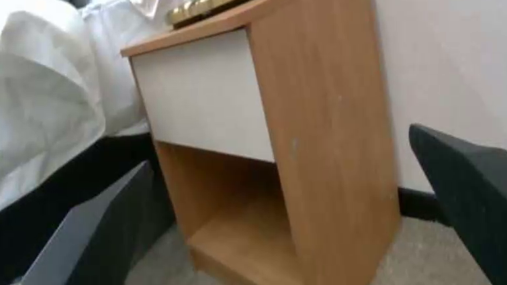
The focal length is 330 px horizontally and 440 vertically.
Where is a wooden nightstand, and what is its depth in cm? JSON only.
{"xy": [264, 96], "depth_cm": 42.3}
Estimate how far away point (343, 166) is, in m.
0.539
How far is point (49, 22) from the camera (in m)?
0.525
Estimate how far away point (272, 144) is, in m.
0.439
